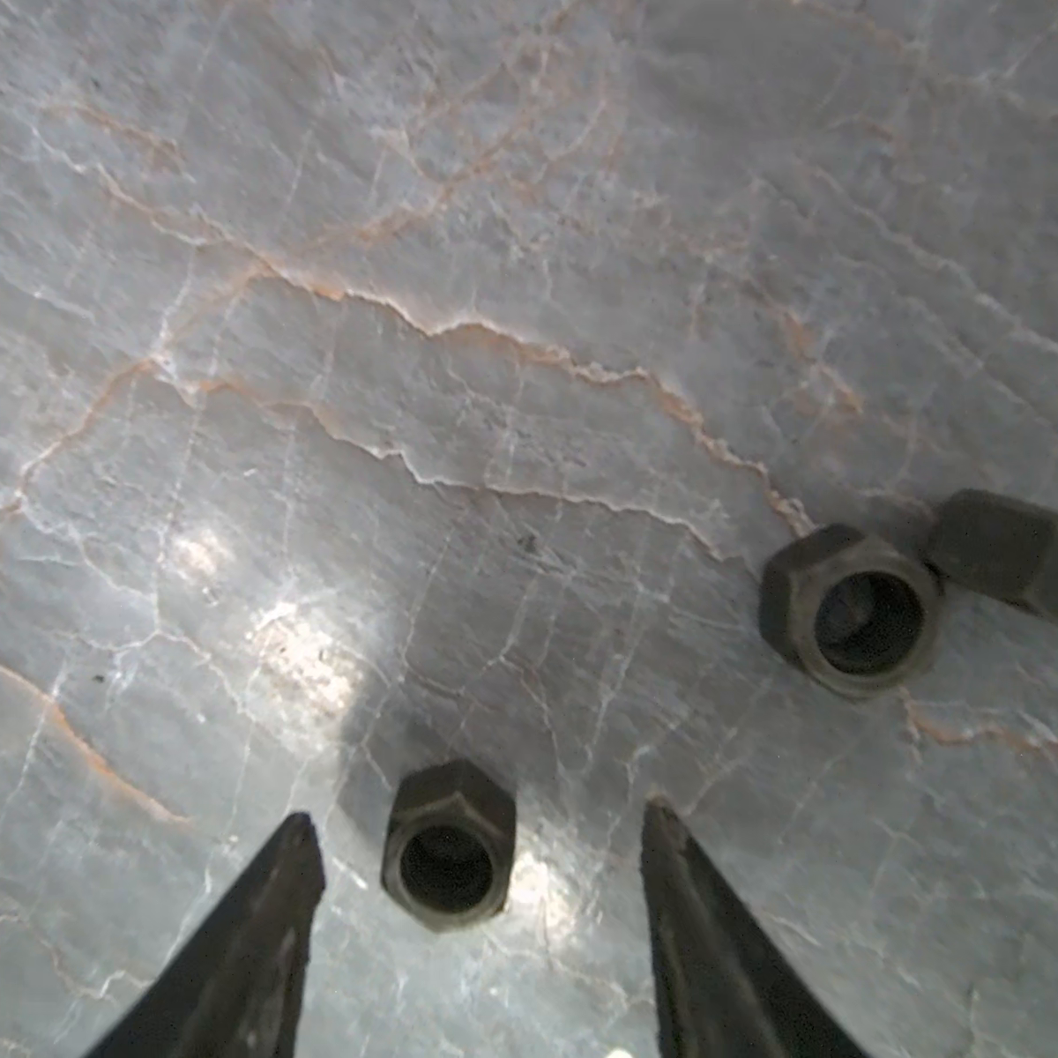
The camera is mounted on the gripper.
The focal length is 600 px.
is the black nut at pixel (449, 850) over 0.031 m wide
(yes/no)
No.
Please tell me the depth of the dark nut at pixel (1019, 553) as seen from the camera. [metres]
0.074 m.
